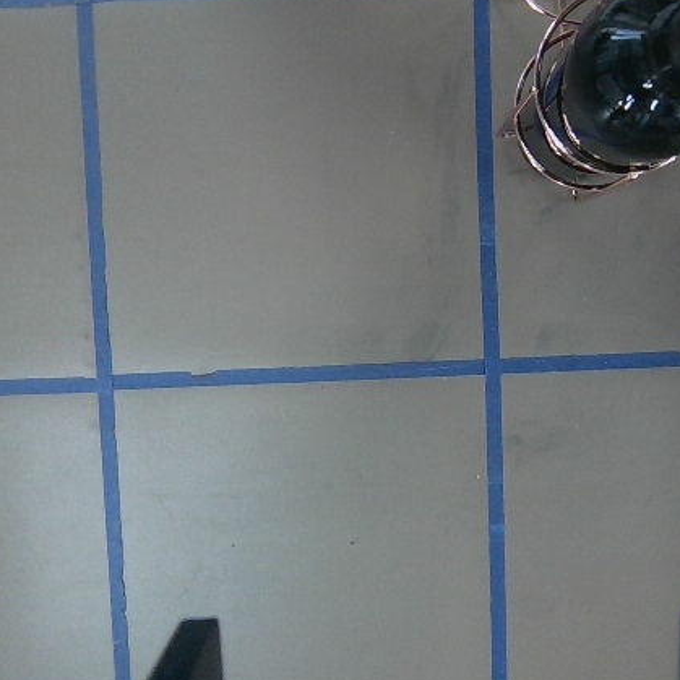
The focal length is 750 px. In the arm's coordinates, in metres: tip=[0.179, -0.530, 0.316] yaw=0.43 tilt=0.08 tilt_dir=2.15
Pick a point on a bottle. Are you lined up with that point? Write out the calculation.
Bottle: at (651, 77)
Where the gripper would land: (417, 438)
Gap right in the image ~ 0.088 m
Gap up in the image ~ 0.160 m
Image right, in the arm's axes = (cos(yaw), sin(yaw)) = (cos(0.43), sin(0.43)) = (0.909, 0.417)
Image up, in the arm's axes = (-sin(yaw), cos(yaw)) = (-0.417, 0.909)
Move = gap right * image right + gap up * image up = 0.088 * (0.909, 0.417) + 0.160 * (-0.417, 0.909) = (0.013, 0.182) m
Goal = tip + move = (0.179, -0.530) + (0.013, 0.182) = (0.192, -0.348) m
Length of the move = sqrt(0.013**2 + 0.182**2) = 0.182 m
Lined up (within 0.02 m)? 0.182 >= 0.02, so no
